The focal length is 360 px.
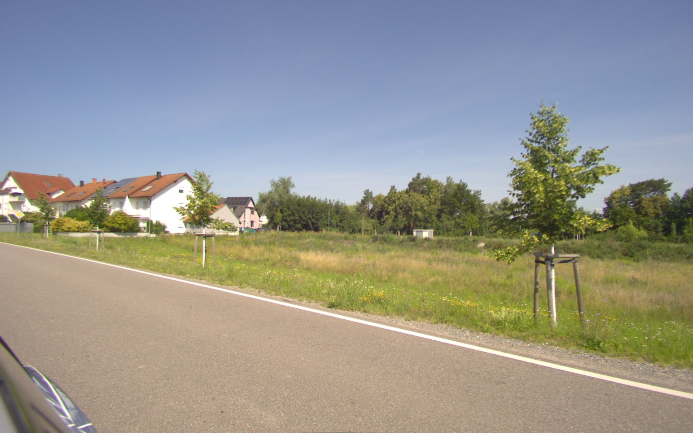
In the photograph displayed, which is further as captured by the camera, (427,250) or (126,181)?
(126,181)

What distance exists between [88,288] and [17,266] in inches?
319

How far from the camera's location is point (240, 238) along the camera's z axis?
54270 millimetres

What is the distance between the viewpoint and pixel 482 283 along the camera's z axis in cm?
2235

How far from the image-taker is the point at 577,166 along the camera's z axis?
5698 millimetres

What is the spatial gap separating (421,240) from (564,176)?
53854 mm

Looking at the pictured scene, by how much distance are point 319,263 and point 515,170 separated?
88.4 feet

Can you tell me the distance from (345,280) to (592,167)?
62.8 feet

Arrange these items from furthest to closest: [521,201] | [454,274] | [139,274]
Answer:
1. [454,274]
2. [139,274]
3. [521,201]

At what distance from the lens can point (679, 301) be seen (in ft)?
53.7

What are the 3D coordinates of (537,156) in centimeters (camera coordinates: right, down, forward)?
(360, -106, 662)

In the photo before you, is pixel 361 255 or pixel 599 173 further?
pixel 361 255

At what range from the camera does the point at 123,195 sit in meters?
60.4

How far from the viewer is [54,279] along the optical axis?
9.84 m

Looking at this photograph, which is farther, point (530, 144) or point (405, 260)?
point (405, 260)

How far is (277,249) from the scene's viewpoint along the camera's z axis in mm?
42491

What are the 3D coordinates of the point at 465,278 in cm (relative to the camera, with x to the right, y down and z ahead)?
(803, 395, 2326)

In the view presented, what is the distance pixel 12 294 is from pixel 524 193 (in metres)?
10.5

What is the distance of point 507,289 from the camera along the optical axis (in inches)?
818

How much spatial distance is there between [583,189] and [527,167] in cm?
91

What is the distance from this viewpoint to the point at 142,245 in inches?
1731

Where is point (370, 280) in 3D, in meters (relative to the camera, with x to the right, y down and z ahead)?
(2.02, 4.43, 24.96)

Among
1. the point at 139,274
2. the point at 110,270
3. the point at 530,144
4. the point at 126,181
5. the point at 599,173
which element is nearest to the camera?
the point at 599,173
